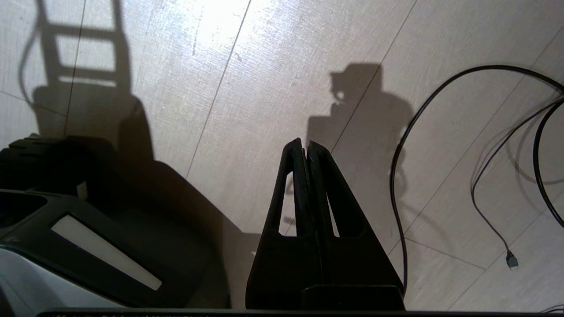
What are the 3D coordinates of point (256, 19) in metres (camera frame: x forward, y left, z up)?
(0.382, 0.037, 0.188)

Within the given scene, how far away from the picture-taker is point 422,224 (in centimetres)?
52.1

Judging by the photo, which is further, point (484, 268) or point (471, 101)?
point (484, 268)

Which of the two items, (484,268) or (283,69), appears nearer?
(283,69)

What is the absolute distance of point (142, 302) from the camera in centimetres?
27.3

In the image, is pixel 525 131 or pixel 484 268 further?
pixel 484 268

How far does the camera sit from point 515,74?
0.412m

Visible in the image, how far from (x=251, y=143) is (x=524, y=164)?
45.6cm

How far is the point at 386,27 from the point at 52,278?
1.505 feet

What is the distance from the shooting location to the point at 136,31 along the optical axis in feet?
1.269

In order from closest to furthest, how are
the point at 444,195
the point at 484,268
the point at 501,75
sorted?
the point at 501,75
the point at 444,195
the point at 484,268

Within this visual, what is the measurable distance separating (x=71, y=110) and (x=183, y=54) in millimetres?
200

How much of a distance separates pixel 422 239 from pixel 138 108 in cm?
54.5

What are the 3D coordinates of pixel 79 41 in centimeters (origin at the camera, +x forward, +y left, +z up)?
(39.1, 28.3, 16.4)

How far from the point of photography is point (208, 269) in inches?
16.19

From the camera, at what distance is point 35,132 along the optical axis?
445 millimetres

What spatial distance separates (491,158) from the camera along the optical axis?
1.535ft

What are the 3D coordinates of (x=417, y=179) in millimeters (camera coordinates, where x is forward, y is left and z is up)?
(483, -228, -35)

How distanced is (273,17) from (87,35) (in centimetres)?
25.8

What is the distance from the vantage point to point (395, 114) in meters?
0.434

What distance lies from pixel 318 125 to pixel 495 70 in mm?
267

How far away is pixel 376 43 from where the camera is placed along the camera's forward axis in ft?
1.288

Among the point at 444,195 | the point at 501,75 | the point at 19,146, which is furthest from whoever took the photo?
the point at 444,195
